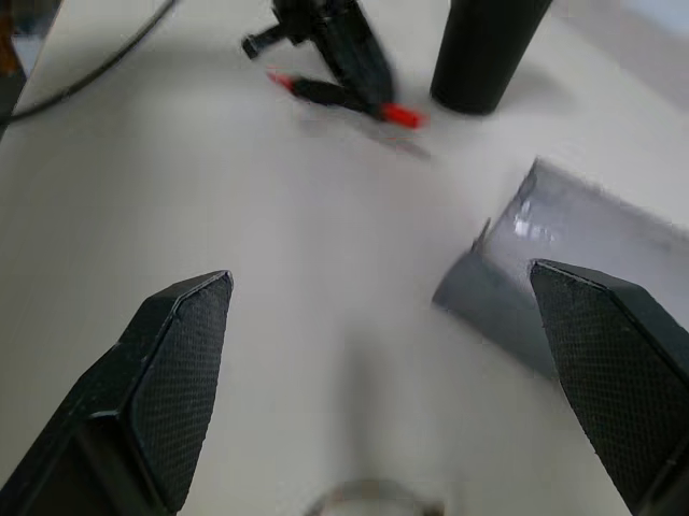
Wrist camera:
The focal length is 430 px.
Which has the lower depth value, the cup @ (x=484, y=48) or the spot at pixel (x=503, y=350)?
spot at pixel (x=503, y=350)

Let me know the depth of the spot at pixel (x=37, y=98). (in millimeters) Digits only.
289

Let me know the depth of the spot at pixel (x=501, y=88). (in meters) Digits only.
0.335

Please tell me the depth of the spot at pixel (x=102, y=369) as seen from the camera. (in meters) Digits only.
0.061

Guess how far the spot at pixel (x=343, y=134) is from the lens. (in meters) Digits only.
0.306

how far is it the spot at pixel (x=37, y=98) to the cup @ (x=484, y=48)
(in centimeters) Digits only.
31.5

